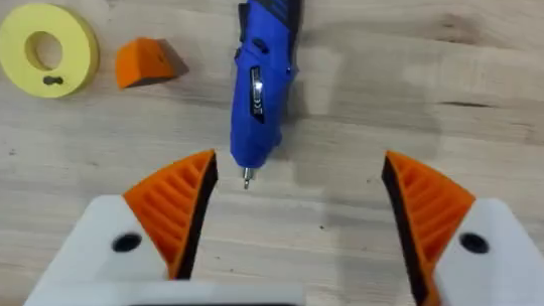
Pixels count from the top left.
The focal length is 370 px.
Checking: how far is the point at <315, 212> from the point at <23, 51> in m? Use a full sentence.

A straight line from the point at <315, 212> to the point at <23, 51> would be 0.33 m long.

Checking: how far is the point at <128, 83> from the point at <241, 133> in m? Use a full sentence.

A straight line from the point at <128, 83> to the point at <241, 133> would be 0.10 m long.

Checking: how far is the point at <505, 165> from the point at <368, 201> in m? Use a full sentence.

A straight line from the point at <505, 165> to the point at <368, 201> would be 0.15 m long.

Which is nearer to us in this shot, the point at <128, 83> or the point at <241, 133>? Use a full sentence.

Comparing how far the point at <128, 83> and the point at <241, 133> are from the camera, the nearer is the point at <128, 83>.

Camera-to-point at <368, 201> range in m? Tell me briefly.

The point at <368, 201> is at a depth of 0.39 m.

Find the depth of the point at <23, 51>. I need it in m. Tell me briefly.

The point at <23, 51> is at a depth of 0.36 m.

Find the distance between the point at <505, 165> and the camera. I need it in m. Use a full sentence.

Relative to the camera, the point at <505, 165> sits at a depth of 0.37 m.

